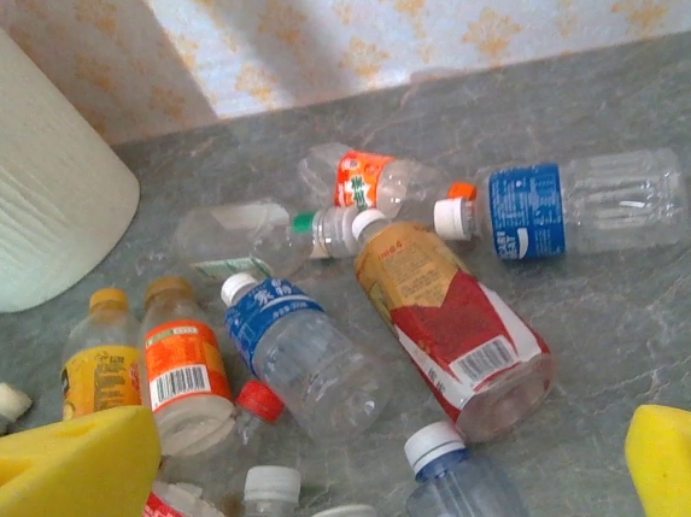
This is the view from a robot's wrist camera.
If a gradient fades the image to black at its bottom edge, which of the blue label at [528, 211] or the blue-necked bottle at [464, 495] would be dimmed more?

the blue-necked bottle

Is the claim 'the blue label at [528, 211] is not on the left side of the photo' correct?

yes

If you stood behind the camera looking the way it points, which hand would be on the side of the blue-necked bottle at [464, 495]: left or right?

right

